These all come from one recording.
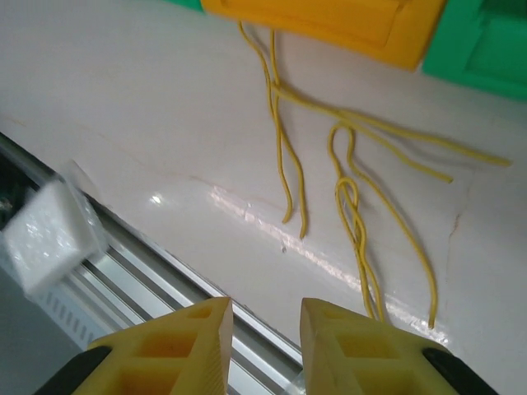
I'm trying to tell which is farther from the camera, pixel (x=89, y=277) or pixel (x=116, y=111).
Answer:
pixel (x=89, y=277)
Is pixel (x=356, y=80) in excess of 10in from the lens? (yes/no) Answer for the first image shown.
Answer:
no
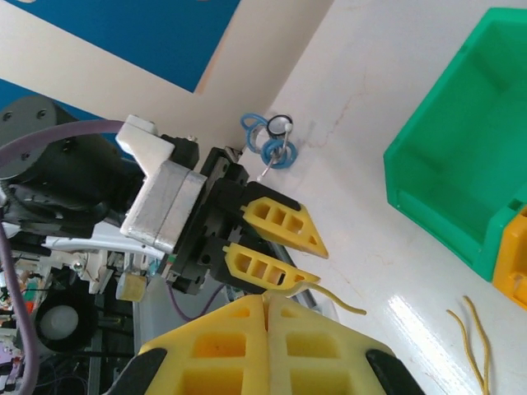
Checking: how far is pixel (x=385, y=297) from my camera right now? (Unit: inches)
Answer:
about 13.5in
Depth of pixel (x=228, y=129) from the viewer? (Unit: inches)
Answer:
about 28.8in
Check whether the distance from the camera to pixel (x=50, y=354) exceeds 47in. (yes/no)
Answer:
no
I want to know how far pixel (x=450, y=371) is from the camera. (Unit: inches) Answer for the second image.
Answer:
about 10.9in
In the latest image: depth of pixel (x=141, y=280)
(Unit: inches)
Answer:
about 36.5in
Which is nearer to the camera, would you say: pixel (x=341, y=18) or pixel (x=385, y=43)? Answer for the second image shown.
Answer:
pixel (x=385, y=43)
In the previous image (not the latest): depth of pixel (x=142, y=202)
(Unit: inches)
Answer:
about 10.2in
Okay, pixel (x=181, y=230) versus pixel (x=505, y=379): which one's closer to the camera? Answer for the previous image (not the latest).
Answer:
pixel (x=505, y=379)
